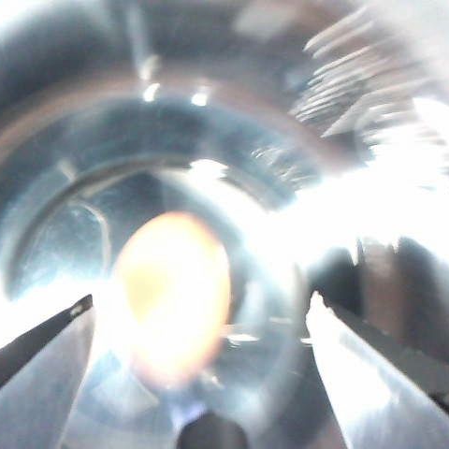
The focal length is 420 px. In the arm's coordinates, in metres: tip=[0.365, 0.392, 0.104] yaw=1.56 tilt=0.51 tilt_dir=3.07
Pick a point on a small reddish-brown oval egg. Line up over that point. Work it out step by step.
Small reddish-brown oval egg: pixel (171, 295)
Where the gripper would land: (198, 296)
Error right in the image: about -0.012 m
Error up in the image: about 0.001 m
Image right, in the arm's axes = (cos(yaw), sin(yaw)) = (cos(1.56), sin(1.56)) = (0.011, 1.000)
Image up, in the arm's axes = (-sin(yaw), cos(yaw)) = (-1.000, 0.011)
Move = error right * image right + error up * image up = -0.012 * (0.011, 1.000) + 0.001 * (-1.000, 0.011) = (-0.001, -0.012) m
Goal = tip + move = (0.365, 0.392) + (-0.001, -0.012) = (0.364, 0.380) m
Length of the move = sqrt((-0.001)^2 + (-0.012)^2) = 0.012 m
Lined up before the move (within 0.02 m)? 0.012 < 0.02, so yes
